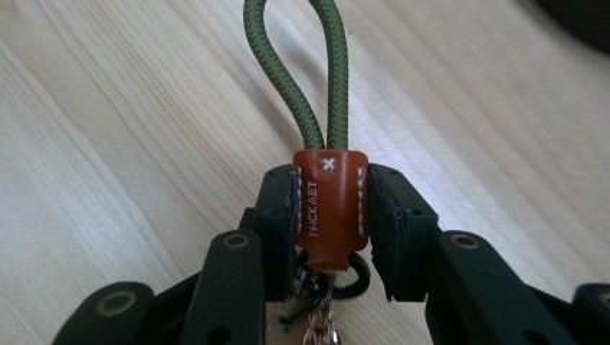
Which is farther from the spot the photo was taken from, the keychain at (328, 196) or point (206, 43)? Return JSON.

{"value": "point (206, 43)"}

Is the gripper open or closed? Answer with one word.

Closed

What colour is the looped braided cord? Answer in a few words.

Dark green

Find the depth of point (521, 177). Report lengths in centimetres. Return JSON.

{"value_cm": 13.4}

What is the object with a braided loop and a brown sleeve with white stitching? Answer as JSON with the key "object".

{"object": "keychain"}

Is point (436, 214) or is point (137, 258) the farther one from the camera? Return JSON.

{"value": "point (137, 258)"}

